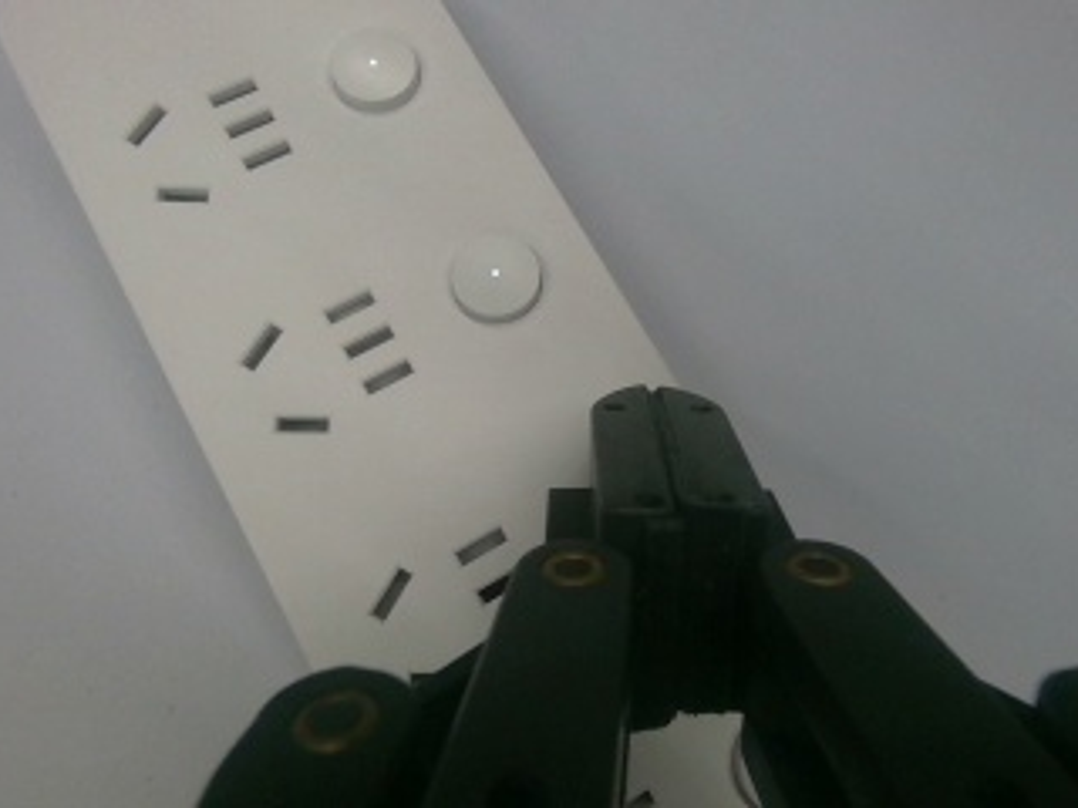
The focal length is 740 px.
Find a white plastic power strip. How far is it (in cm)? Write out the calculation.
Pixel: (392, 328)
Opposite edges: (163, 361), (543, 172)
Size in pixels = √((543 - 163)² + (361 - 172)²) = 424 px
Physical size ≈ 6.6 cm
Distance from the camera = focal length × physical size / size in pixels = 740 × 6.6 / 424 = 11.5 cm
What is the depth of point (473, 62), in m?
0.125
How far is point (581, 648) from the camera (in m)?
0.060
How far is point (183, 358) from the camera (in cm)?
10.8
